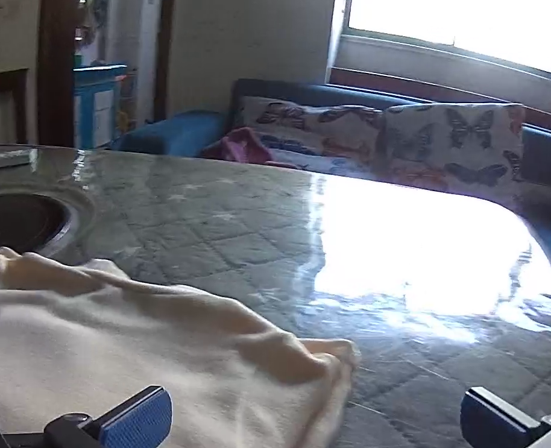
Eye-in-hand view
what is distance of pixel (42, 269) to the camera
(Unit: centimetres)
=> Close to 26.8 cm.
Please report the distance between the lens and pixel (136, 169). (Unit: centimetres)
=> 59.1 cm or so.
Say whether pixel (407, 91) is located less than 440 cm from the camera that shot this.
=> yep
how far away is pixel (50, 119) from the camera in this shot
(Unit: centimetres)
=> Roughly 231.5 cm from the viewpoint.
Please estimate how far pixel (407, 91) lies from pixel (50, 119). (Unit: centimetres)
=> 195.0 cm or so.
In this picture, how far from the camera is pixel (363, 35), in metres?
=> Somewhere near 2.418 m.
